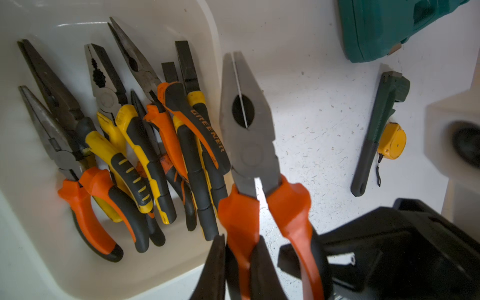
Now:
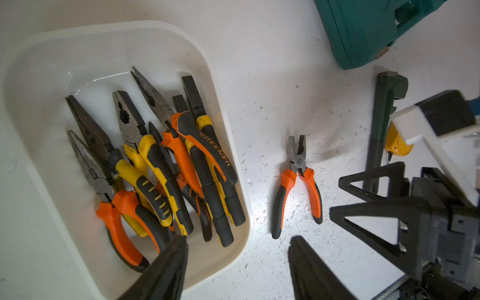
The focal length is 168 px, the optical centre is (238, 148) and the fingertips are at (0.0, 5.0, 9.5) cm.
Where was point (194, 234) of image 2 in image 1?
[177, 222]
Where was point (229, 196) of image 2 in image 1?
[216, 187]
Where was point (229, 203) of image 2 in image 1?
[216, 195]
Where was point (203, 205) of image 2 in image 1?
[189, 193]
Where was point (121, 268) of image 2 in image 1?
[88, 256]
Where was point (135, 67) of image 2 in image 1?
[114, 18]
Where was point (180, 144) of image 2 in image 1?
[167, 121]
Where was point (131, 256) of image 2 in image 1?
[101, 244]
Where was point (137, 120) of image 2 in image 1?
[116, 85]
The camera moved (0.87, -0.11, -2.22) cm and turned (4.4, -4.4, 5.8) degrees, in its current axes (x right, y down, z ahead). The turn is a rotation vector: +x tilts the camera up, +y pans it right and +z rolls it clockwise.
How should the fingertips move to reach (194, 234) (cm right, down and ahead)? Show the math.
Same point in image 1: (177, 222)
Lens distortion: small
With the camera's turn undone = (177, 222) rotated by (-4.4, 4.4, -5.8) degrees = (198, 241)
Disparity in y = 241 - 234 = 7 px, too small to triangulate
Depth ≈ 23.4 cm
Right of the camera ≈ -6.2 cm
Down from the camera ≈ 11.2 cm
From the fingertips = (right, down, depth) - fingertips = (-6.2, 11.2, 23.4) - (0.0, 5.0, 9.5) = (-6.2, 6.2, 13.9) cm
Between the fingers? no
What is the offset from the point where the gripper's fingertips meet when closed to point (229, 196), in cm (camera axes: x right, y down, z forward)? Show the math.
Same point in image 1: (216, 187)
Lens distortion: small
With the camera's turn undone = (216, 187) rotated by (-4.4, 4.4, -5.8) degrees = (233, 202)
Disparity in y = 202 - 196 = 6 px, too small to triangulate
Depth ≈ 18.9 cm
Right of the camera ≈ -1.1 cm
Down from the camera ≈ 5.0 cm
From the fingertips = (right, down, depth) - fingertips = (-1.1, 5.0, 18.9) - (0.0, 5.0, 9.5) = (-1.1, 0.0, 9.4) cm
Between the fingers? no
